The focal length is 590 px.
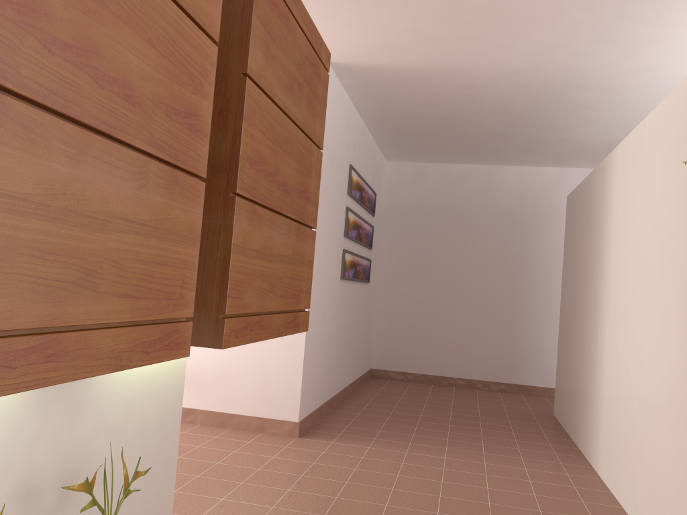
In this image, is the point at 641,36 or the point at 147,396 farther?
the point at 641,36

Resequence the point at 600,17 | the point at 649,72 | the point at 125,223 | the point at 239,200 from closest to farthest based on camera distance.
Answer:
the point at 125,223 < the point at 239,200 < the point at 600,17 < the point at 649,72

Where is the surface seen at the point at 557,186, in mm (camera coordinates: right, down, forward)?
(2350, -783, 6522)

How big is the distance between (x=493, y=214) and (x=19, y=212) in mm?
6173

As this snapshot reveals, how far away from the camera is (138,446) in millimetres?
1943

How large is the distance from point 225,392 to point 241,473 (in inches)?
38.6

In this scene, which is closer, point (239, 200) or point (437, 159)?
point (239, 200)

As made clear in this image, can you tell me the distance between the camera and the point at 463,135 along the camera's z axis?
5536 mm

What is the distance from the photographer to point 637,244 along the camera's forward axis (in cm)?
307

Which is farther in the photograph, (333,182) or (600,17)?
(333,182)

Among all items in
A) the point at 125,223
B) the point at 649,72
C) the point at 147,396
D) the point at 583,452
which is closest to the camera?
the point at 125,223

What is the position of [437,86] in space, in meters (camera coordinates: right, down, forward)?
(0.68, -1.24, 4.31)

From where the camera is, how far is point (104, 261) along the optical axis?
1074 millimetres

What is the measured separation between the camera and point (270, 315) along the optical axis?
201 centimetres

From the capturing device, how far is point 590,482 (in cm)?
339

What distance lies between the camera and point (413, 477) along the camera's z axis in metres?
3.23

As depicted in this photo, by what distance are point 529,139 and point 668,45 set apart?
217cm

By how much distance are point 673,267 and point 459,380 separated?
429 centimetres

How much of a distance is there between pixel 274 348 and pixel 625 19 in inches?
110

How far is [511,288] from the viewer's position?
6547mm

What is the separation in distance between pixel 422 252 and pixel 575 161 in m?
1.88

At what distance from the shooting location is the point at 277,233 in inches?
79.7

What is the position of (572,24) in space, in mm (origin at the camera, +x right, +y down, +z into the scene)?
(1228, -1249, 3188)
